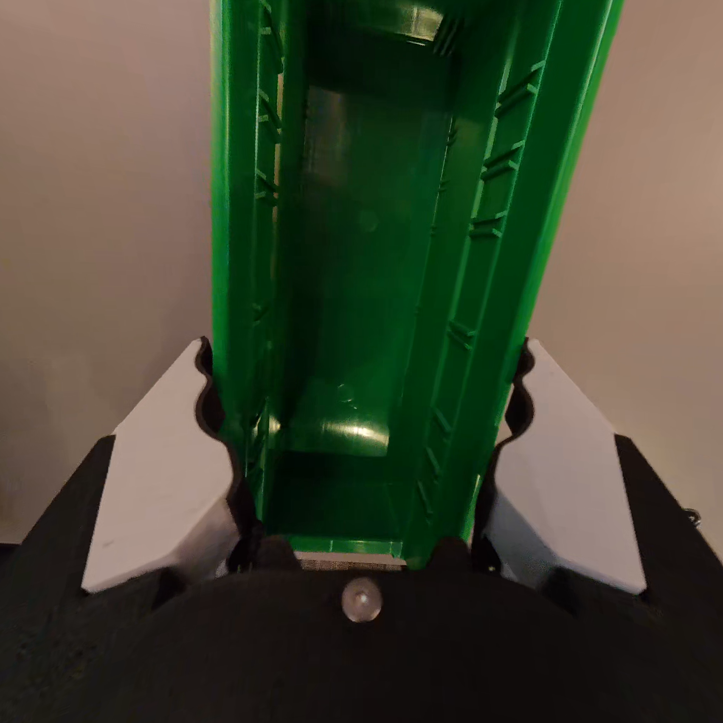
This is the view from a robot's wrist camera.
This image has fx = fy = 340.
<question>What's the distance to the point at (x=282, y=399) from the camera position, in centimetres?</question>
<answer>21.5 centimetres</answer>
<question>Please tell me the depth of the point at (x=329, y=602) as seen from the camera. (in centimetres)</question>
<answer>4.9 centimetres</answer>
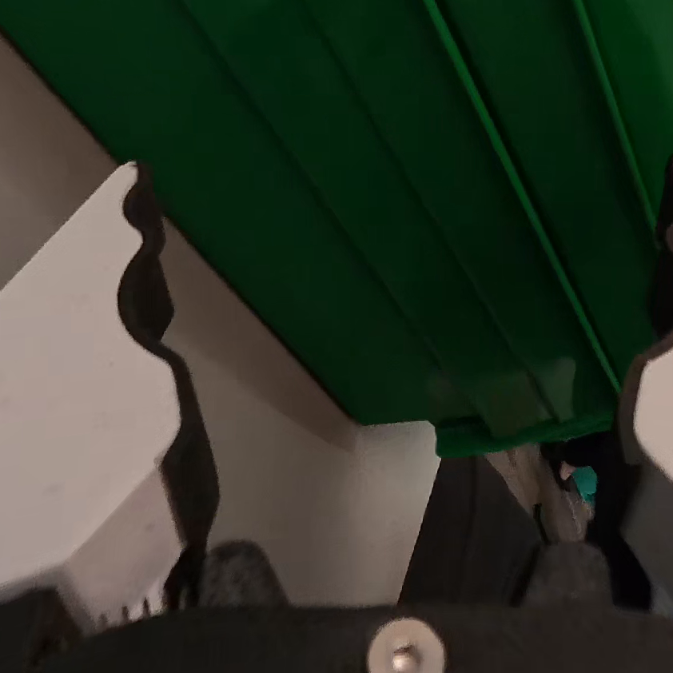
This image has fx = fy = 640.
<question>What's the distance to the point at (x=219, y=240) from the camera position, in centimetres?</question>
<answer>19.4 centimetres</answer>
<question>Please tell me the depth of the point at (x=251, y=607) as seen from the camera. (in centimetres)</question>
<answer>5.9 centimetres</answer>
